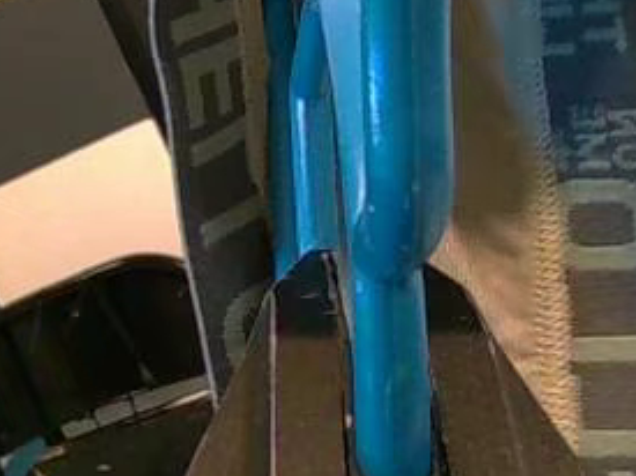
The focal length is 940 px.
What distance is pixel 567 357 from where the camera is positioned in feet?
0.471

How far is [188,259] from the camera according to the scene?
15.5cm

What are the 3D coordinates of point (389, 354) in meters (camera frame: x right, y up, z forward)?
(0.005, -0.009, 0.074)

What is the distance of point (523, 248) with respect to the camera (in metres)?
0.149

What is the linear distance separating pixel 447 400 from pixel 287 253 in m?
0.072

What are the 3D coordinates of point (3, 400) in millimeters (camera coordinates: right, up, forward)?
(-390, -200, 1164)

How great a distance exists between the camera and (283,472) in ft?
0.236

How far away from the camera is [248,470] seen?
7.3cm

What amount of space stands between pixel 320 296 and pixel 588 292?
0.071 m

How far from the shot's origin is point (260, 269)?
155mm

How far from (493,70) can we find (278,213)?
0.135ft

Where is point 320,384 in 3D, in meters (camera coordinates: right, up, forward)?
(0.000, -0.012, 0.077)

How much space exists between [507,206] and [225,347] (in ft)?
0.166

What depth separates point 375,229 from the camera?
2.84 inches

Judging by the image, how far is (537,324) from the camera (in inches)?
5.76

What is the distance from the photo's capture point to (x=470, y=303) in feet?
0.278

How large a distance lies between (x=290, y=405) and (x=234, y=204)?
8.0 cm
